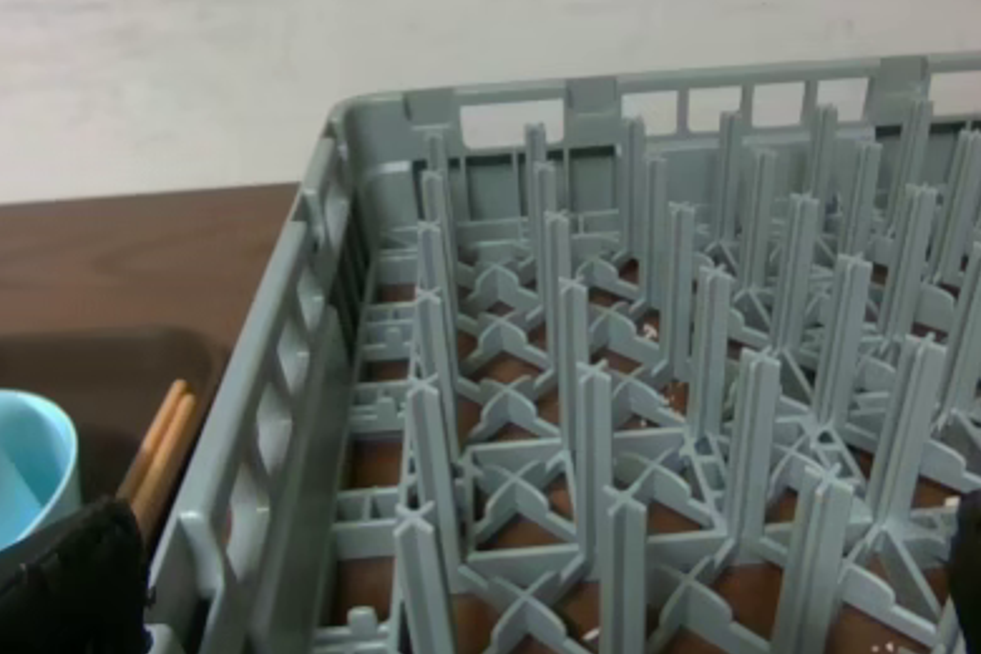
Q1. How deep is the brown tray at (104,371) relative to the fingertips, in the gripper's pointing direction, in centimeters?
A1. 28.2 cm

Q2. How long is a straight line from the fingertips to the grey rack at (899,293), in centimeters?
A2. 33.2 cm

Q3. how much left or right till im lined up with the brown tray
(in centimeters)
A3. left 21.9 cm

